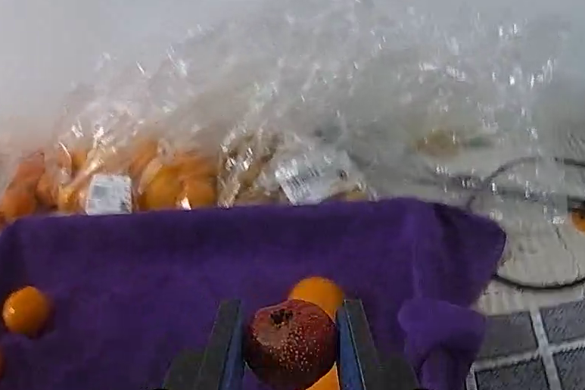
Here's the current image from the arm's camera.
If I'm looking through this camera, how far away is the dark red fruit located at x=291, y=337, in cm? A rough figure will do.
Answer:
11 centimetres or so.
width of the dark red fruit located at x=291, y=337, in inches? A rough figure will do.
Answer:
Approximately 1 inch.
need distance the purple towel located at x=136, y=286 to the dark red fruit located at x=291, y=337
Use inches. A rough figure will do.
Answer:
It comes to 9 inches.
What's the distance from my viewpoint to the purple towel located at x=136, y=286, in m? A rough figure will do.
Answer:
0.31 metres, roughly.
